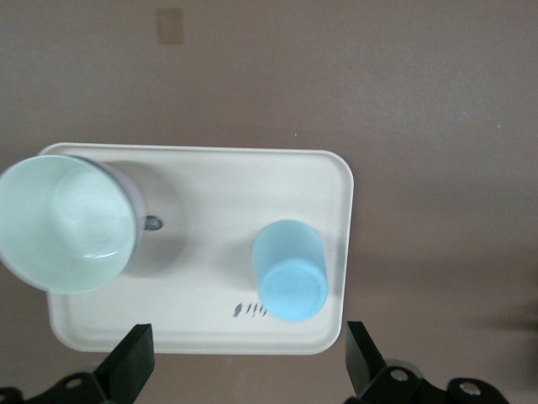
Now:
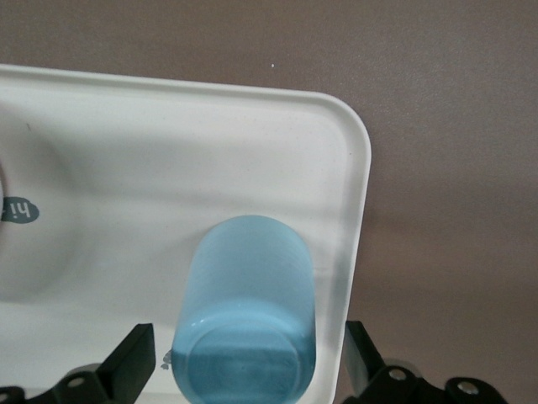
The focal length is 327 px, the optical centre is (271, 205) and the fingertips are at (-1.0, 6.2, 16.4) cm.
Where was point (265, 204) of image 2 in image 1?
[293, 213]
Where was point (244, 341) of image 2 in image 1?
[294, 277]
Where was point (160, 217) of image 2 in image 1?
[233, 223]
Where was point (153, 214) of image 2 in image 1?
[228, 221]
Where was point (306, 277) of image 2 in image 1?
[321, 249]
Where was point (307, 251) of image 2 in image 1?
[319, 239]
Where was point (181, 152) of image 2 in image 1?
[245, 186]
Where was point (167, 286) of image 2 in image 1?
[237, 264]
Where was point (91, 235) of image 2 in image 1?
[192, 235]
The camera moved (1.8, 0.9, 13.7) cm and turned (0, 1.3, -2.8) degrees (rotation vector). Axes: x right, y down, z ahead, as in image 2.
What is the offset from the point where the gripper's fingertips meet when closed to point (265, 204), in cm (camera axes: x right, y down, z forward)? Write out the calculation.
Match in image 1: (293, 213)
Lens distortion: small
Without the rotation = (293, 213) rotated by (0, -1.3, 2.8) degrees = (285, 214)
Parallax in x = 285 - 265 = 20 px
Pixels from centre = 285 - 271 = 14 px
Depth = (focal length * move right - pixels from centre * move ahead) / parallax = (327 * 1.8 - 14 * 13.7) / 20 = (588.6 - 191.8) / 20 = 396.8 / 20 = 19.8 cm
Right of the camera = (x - centre x) * depth / focal length = (265 - 271) * 19.8 / 327 = -0.4 cm
Down from the camera = (y - centre y) * depth / focal length = (204 - 205) * 19.8 / 327 = -0.1 cm
Offset = (right, down, depth) - fingertips = (-0.4, -0.1, 19.8) - (-1.0, 6.2, 16.4) = (0.6, -6.3, 3.4) cm
Between the fingers? no
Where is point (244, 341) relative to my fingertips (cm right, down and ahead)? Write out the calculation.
Match in image 1: (294, 277)
Lens distortion: small
Without the rotation = (294, 277) rotated by (0, -1.3, 2.8) degrees = (283, 278)
Parallax in y = 278 - 341 = -63 px
Pixels from centre = 278 - 205 = 73 px
Depth = (focal length * move down - pixels from centre * move ahead) / parallax = (327 * 0.9 - 73 * 13.7) / (-63) = (294.3 - 1000.1) / (-63) = -705.8 / (-63) = 11.2 cm
Right of the camera = (x - centre x) * depth / focal length = (244 - 271) * 11.2 / 327 = -0.9 cm
Down from the camera = (y - centre y) * depth / focal length = (341 - 205) * 11.2 / 327 = 4.7 cm
Offset = (right, down, depth) - fingertips = (-0.9, 4.7, 11.2) - (-1.0, 6.2, 16.4) = (0.1, -1.5, -5.2) cm
Between the fingers? no
